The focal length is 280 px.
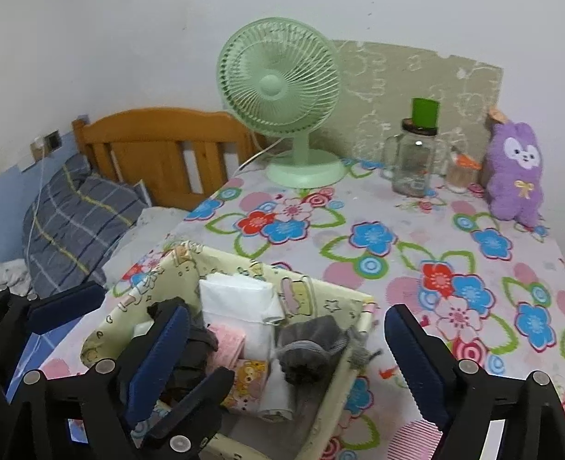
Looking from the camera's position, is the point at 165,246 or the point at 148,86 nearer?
the point at 165,246

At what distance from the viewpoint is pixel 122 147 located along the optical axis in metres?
0.940

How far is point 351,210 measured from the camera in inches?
19.11

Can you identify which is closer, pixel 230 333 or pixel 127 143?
pixel 230 333

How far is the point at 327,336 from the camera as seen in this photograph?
0.209 meters

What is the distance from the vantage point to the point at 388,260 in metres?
0.381

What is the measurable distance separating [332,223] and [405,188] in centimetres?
17.6

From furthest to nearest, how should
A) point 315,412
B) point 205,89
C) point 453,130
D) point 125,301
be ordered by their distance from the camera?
point 205,89 → point 453,130 → point 125,301 → point 315,412

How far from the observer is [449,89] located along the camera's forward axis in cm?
47.7

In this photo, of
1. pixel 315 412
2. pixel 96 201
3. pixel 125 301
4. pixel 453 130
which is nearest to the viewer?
pixel 315 412

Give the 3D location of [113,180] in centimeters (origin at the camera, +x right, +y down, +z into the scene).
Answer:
(-66.8, -19.6, 97.2)

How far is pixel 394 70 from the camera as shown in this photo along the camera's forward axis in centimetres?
50.6

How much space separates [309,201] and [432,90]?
369 millimetres

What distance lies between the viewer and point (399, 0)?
15.93 inches

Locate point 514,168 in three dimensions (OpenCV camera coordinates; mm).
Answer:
(448, -120, 403)

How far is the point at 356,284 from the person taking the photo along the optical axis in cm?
34.9

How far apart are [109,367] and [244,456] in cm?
10.5

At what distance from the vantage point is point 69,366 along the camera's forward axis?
0.820 feet

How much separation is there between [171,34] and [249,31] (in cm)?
44.4

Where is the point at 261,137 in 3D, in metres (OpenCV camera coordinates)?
(-0.054, -0.243, 0.717)

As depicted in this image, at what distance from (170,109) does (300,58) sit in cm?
53.5

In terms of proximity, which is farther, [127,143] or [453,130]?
[127,143]

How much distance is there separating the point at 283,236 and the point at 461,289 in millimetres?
276
